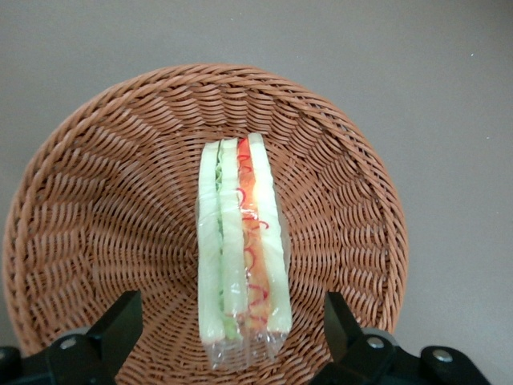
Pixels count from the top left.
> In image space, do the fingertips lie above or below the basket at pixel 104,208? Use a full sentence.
In the frame, the fingertips are below the basket at pixel 104,208.
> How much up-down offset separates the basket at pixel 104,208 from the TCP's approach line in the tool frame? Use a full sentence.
In the gripper's frame, the basket at pixel 104,208 sits relative to its pointing line, up or down, at 1.0in up.
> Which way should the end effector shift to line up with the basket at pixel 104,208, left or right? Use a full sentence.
In this image, the basket at pixel 104,208 sits on the gripper's left.
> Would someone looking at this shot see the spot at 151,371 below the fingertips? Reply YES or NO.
YES.
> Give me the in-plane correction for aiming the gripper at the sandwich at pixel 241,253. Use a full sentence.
The gripper is lined up with the sandwich at pixel 241,253 once it moves 0.1in to the right and 0.8in up.
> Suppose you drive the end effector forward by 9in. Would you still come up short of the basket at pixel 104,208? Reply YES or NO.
NO
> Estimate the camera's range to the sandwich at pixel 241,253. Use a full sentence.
The sandwich at pixel 241,253 appears at a camera distance of 6.7in.
